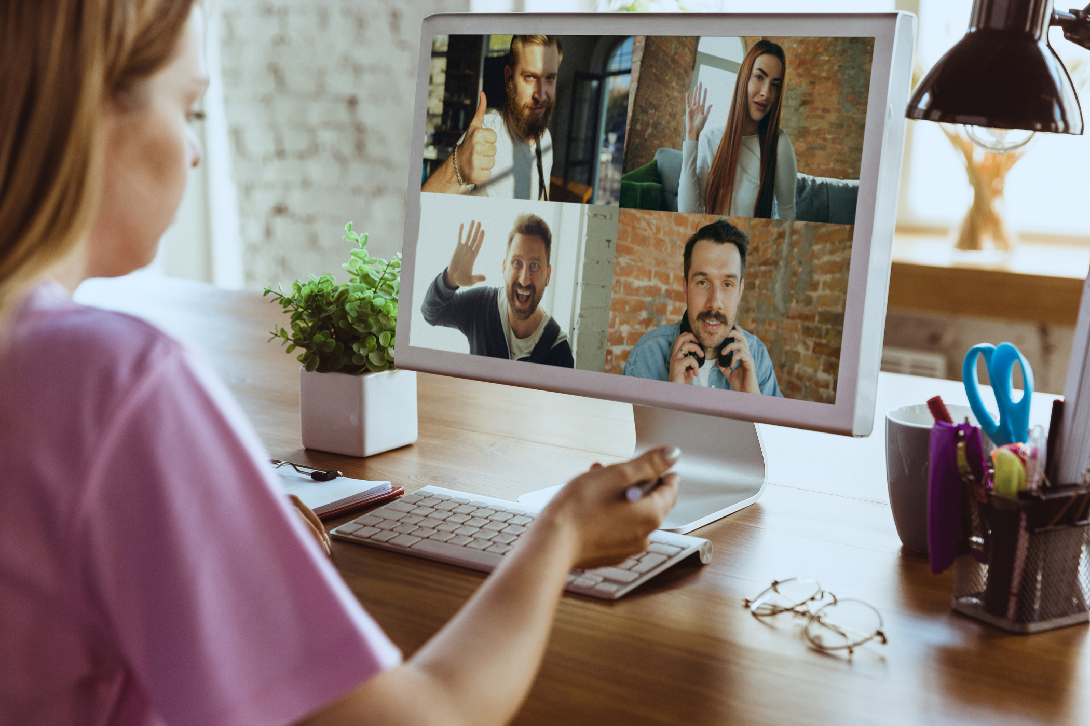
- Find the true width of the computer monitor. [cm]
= 39.2
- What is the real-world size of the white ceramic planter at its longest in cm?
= 10.2
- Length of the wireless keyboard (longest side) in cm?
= 28.2
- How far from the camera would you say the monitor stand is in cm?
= 124.0
